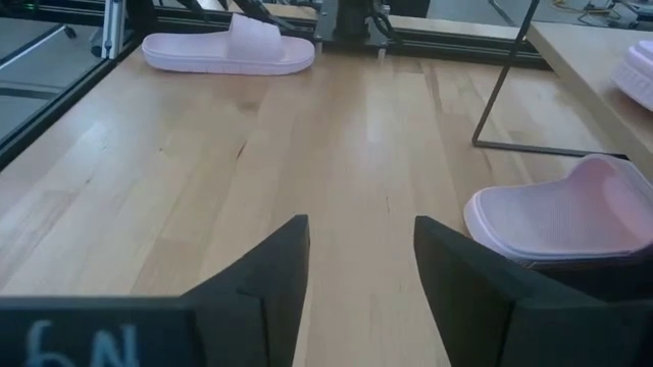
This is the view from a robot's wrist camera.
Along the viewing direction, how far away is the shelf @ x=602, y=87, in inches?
9.2 inches
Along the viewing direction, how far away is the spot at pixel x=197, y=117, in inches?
16.4 inches
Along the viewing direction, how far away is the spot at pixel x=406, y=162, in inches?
15.1 inches
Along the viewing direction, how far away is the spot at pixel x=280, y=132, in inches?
16.0 inches
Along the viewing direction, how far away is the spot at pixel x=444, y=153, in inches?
15.7 inches
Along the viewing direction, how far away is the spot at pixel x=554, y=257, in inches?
10.6 inches
